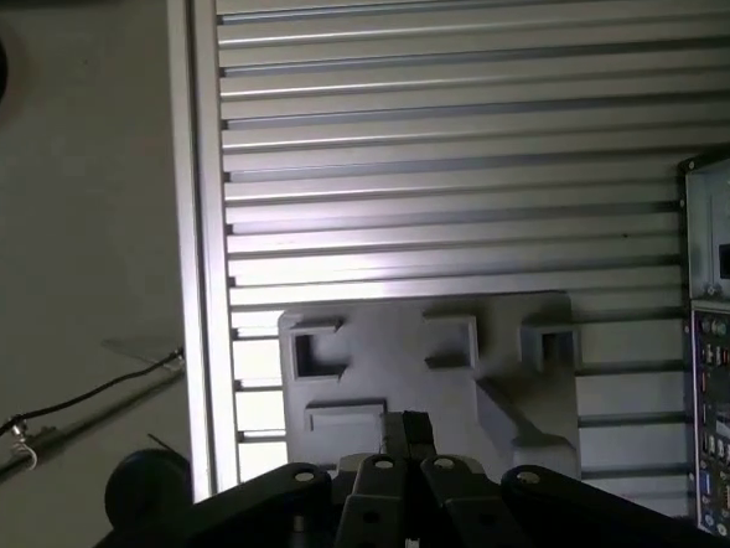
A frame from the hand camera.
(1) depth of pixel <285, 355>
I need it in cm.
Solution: 36.4 cm
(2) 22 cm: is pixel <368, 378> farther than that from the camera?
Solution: yes
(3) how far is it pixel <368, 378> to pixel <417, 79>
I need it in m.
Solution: 0.225 m
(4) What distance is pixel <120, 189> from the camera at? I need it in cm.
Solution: 118.9 cm
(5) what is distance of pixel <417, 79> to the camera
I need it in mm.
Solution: 366 mm
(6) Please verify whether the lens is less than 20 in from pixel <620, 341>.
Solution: yes
